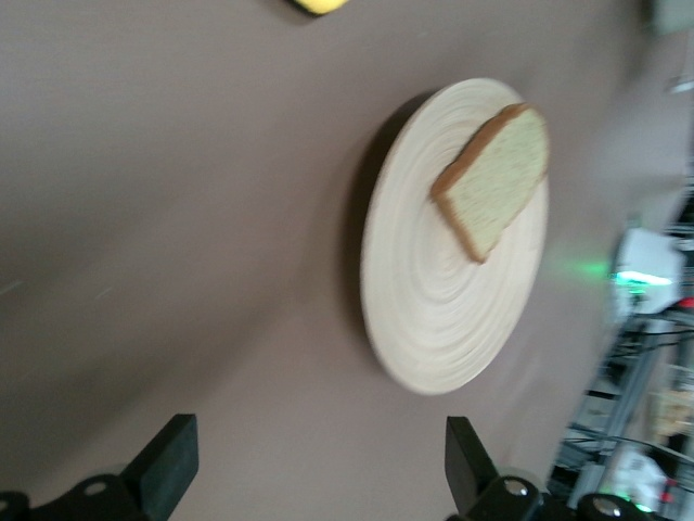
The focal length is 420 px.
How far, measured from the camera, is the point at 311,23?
0.287m

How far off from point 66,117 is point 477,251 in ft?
1.160

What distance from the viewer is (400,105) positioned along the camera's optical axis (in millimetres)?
361

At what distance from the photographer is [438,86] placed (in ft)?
1.284

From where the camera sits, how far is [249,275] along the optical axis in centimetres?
28.8

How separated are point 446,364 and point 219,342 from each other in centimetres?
25.5

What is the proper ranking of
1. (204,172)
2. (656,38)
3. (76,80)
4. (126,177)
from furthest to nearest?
1. (656,38)
2. (204,172)
3. (126,177)
4. (76,80)

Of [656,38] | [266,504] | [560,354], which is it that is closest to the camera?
[266,504]

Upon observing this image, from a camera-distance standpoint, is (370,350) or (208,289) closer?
(208,289)

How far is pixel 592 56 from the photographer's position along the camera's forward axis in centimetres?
61.5

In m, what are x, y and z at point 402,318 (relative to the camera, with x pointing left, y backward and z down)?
(-0.048, -0.383, 0.048)

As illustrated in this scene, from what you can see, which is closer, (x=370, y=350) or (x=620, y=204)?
(x=370, y=350)

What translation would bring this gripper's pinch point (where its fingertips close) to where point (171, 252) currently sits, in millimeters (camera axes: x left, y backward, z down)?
(96, -85, -70)

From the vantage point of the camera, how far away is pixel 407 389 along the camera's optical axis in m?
0.442

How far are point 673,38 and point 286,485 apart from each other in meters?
1.117

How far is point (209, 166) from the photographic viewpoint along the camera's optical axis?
25.6 centimetres

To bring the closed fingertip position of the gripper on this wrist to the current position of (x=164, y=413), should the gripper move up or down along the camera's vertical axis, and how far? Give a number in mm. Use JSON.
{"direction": "down", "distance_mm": 31}

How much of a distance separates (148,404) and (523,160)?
412 millimetres

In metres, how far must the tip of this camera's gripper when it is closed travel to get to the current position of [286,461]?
0.207

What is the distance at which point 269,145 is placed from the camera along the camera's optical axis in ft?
0.922

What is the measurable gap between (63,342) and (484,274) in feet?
1.323

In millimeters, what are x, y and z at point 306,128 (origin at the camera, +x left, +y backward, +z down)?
(31, -299, -97)

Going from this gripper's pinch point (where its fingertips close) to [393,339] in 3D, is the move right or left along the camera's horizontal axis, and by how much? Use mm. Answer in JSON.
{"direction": "right", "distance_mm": 48}

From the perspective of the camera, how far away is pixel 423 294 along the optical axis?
40.2cm

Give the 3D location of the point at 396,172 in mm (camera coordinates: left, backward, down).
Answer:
(-36, -326, -72)

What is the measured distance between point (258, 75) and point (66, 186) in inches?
5.14
